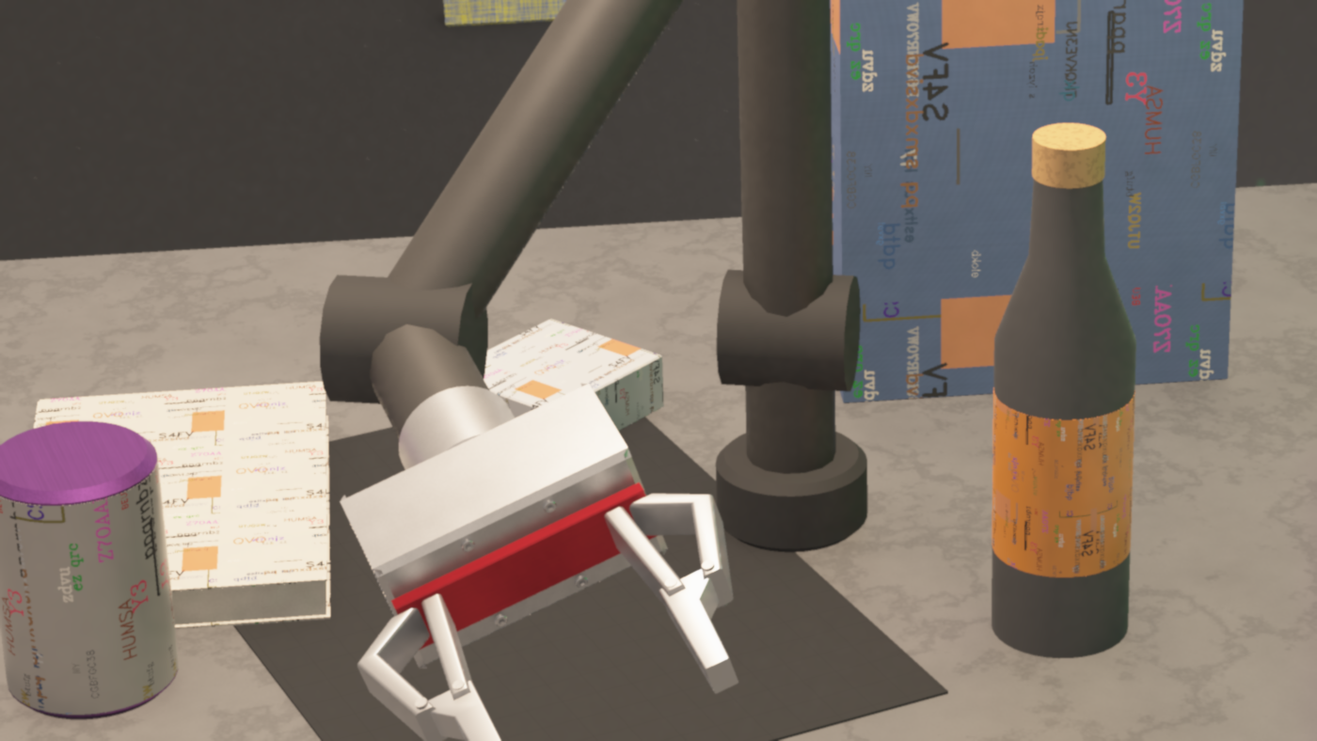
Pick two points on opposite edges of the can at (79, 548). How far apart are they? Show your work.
Actual size ~ 12.8 cm
Opposite edges: (67, 421), (96, 719)
Size in the image = sqrt((96 - 67)**2 + (719 - 421)**2) = 299 px
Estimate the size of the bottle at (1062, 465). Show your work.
Actual size ~ 23.6 cm
Opposite edges: (1058, 657), (1070, 124)
Size in the image = sqrt((1070 - 1058)**2 + (657 - 124)**2) = 533 px
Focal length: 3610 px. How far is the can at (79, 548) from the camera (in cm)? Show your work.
Distance from the camera = focal length * actual size / size in the image = 3610 * 12.8 / 299 = 154.5 cm
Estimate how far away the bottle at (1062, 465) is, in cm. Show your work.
Distance from the camera = focal length * actual size / size in the image = 3610 * 23.6 / 533 = 159.8 cm
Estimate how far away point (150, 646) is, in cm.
154.1
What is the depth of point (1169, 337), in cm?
179.9
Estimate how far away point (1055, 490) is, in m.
1.531
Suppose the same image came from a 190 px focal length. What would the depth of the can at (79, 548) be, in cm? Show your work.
Distance from the camera = focal length * actual size / size in the image = 190 * 12.8 / 299 = 8.1 cm
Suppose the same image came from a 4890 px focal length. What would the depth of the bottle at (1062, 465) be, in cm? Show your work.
Distance from the camera = focal length * actual size / size in the image = 4890 * 23.6 / 533 = 216.5 cm
